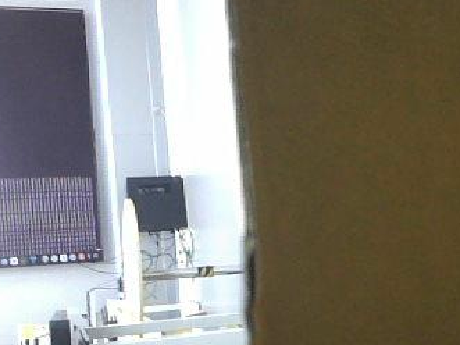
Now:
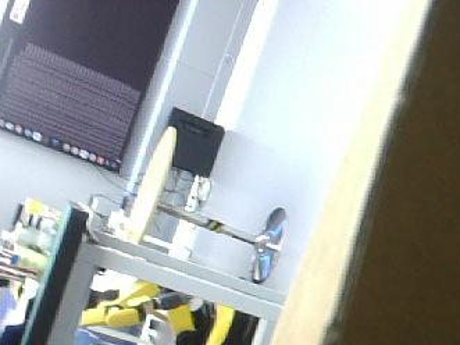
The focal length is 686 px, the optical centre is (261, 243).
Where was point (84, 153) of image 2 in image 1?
[63, 257]
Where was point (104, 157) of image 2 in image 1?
[84, 252]
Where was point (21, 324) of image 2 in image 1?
out of view
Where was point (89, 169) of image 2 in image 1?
[75, 268]
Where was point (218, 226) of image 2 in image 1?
[209, 270]
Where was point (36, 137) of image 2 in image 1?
[14, 261]
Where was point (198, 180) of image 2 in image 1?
[178, 234]
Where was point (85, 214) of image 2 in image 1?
[65, 322]
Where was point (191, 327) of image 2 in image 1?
out of view
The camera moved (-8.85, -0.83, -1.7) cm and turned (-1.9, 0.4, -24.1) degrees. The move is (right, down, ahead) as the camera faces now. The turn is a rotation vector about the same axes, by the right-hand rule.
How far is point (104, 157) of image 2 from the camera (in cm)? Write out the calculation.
Same point in image 1: (84, 252)
Lens distortion: small
Without the rotation = (84, 252) rotated by (1.9, -0.4, 24.1) degrees = (95, 156)
Shift in x = 95 - 104 = -9 px, too small to triangulate
Depth by eye ≈ 685.9 cm
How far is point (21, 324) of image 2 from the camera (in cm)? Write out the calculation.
Same point in image 1: out of view, so can't triangulate
Depth by eye ≈ 217.9 cm
